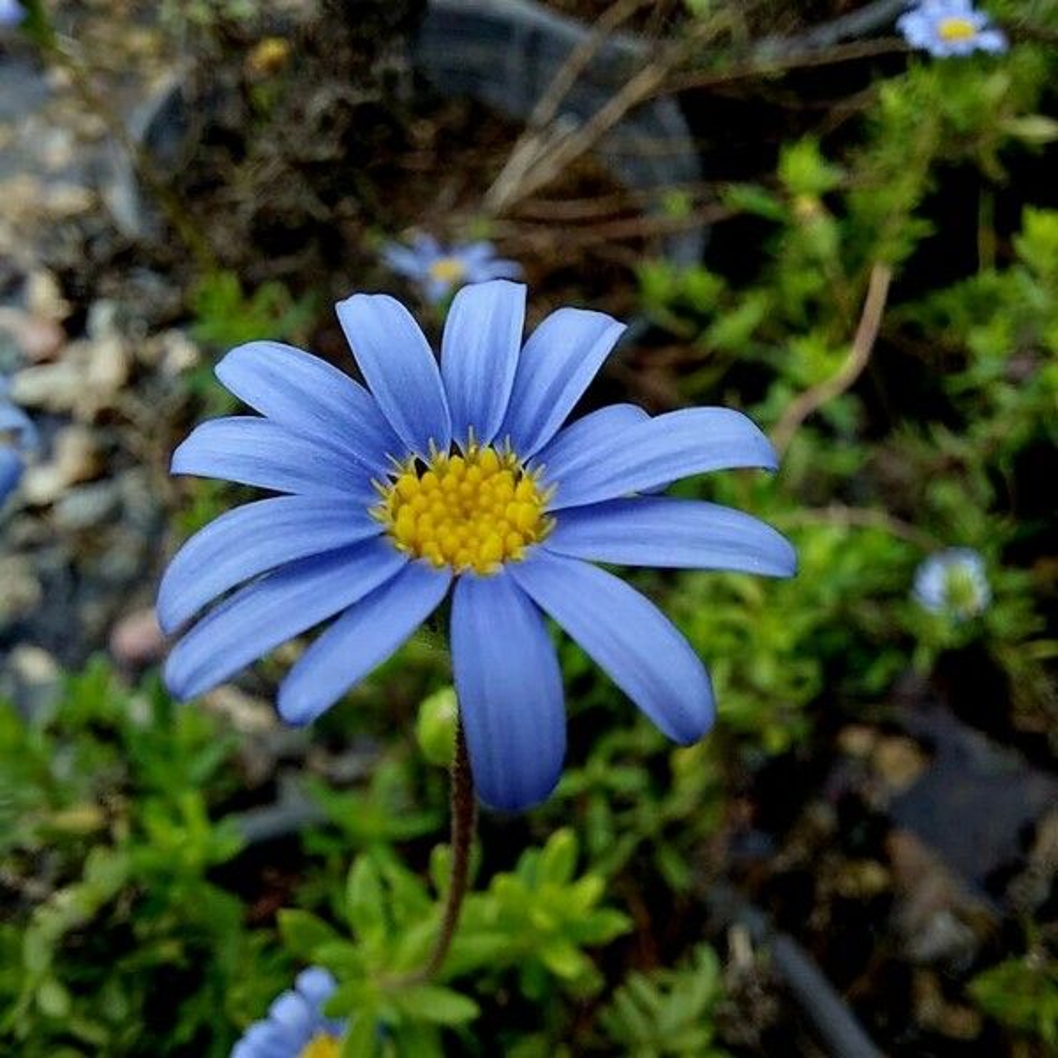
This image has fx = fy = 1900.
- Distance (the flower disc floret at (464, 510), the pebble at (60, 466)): 112 millimeters
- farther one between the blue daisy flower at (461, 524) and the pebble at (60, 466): the pebble
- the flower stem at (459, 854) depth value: 110 millimeters
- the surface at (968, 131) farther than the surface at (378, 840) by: 39 millimeters
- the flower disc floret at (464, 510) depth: 110 millimeters
